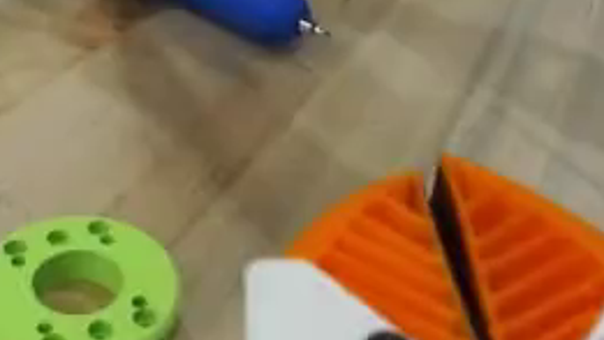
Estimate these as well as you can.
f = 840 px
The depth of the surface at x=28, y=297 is 13.2 inches.
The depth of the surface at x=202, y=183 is 17.2 inches.
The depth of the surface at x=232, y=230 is 16.3 inches.
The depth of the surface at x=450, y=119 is 20.7 inches.
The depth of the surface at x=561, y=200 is 18.8 inches.
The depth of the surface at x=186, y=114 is 18.9 inches.
